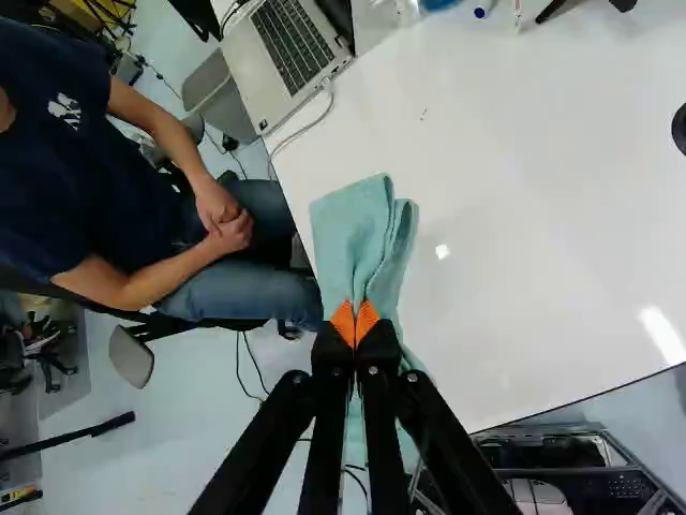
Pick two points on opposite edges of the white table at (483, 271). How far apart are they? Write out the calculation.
True size ≈ 54.9 cm
Endpoints: (478, 21), (487, 425)
Apparent size = √((487 - 478)² + (425 - 21)²) = 404 px
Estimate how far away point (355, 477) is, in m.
1.114
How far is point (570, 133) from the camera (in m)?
0.304
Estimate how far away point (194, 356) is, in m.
1.617
